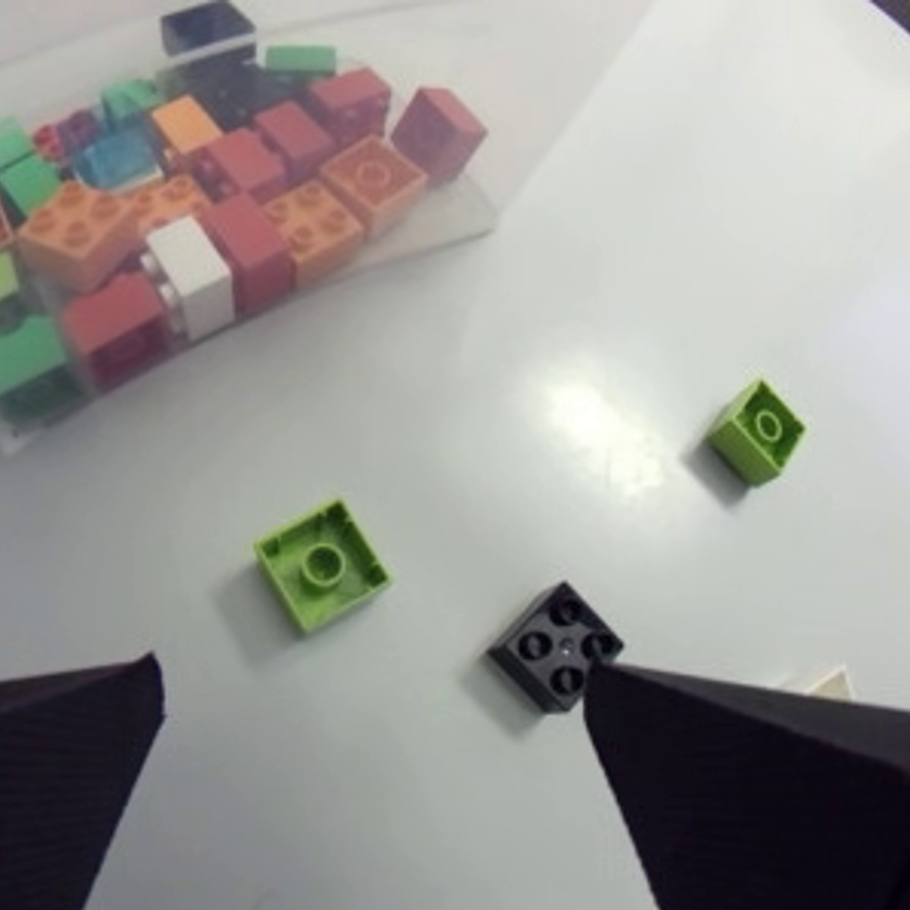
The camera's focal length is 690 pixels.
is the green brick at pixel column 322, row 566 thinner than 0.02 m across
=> No.
